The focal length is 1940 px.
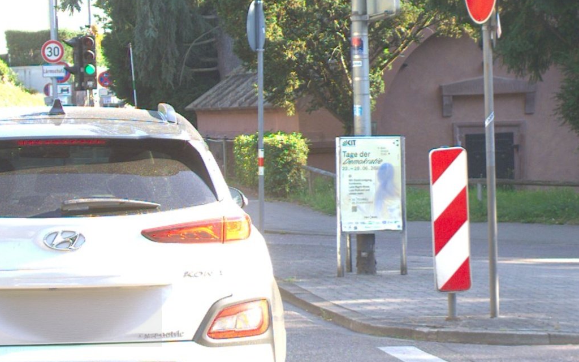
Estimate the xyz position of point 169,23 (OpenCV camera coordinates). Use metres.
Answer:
(-3.21, -4.17, 51.61)

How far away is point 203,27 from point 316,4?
20.4m

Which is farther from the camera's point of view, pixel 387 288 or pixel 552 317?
pixel 387 288

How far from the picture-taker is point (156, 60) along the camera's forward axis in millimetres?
55088

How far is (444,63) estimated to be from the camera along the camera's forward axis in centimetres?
4127

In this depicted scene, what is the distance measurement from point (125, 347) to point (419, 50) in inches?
1205

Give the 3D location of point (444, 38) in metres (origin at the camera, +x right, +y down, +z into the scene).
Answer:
(3.27, -2.98, 40.94)

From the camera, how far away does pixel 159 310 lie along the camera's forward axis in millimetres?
7049

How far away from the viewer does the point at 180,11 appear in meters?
52.8

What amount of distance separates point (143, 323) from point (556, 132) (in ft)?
116

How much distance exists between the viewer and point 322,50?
3491 centimetres

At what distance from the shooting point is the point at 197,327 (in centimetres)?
704

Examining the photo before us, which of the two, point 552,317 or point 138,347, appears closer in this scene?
point 138,347

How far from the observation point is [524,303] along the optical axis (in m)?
15.5

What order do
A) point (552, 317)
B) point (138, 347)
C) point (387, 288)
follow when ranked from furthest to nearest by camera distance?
point (387, 288) → point (552, 317) → point (138, 347)

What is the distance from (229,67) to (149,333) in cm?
4867

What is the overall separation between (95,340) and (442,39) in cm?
3412

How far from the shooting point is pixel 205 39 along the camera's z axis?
57434mm

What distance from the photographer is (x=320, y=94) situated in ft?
123

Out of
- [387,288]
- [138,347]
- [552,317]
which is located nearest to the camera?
[138,347]

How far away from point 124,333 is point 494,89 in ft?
114

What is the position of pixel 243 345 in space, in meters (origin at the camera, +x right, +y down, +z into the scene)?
(-0.17, 0.60, 7.17)
